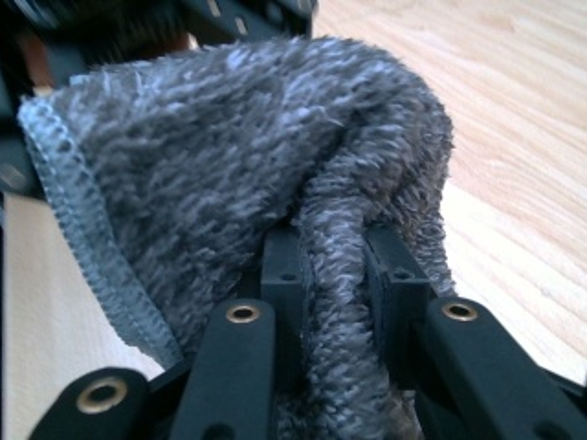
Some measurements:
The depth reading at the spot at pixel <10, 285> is 20.4 centimeters.
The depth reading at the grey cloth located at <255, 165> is 8.4 centimeters.
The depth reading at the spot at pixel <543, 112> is 27.1 centimeters.
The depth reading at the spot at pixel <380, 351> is 7.9 centimeters.
